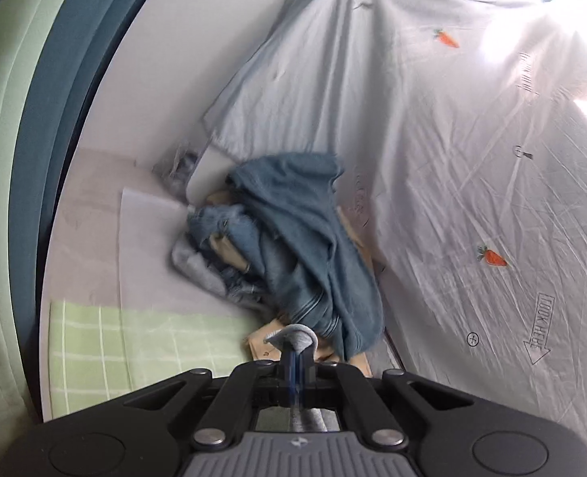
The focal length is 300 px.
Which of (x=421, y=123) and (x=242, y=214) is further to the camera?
(x=421, y=123)

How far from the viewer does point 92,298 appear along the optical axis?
11.76 inches

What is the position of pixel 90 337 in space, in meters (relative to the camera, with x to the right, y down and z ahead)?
(-0.224, 0.100, 0.265)

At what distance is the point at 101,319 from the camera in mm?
288

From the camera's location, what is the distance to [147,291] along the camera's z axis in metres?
0.360

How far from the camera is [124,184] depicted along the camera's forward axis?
0.468 m

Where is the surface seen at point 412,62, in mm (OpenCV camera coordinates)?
(231, -361, 501)

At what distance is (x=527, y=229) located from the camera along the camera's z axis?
49.8 cm

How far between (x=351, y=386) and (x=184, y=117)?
1.813 ft

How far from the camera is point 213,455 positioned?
49 millimetres

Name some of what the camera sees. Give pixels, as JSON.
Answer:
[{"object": "green curtain", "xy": [0, 186]}]

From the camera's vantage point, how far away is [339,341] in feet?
1.370

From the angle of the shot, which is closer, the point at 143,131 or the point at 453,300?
the point at 143,131

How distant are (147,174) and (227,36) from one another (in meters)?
0.294

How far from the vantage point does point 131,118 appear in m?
0.471

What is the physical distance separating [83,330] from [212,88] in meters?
0.440

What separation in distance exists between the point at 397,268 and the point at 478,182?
0.883ft
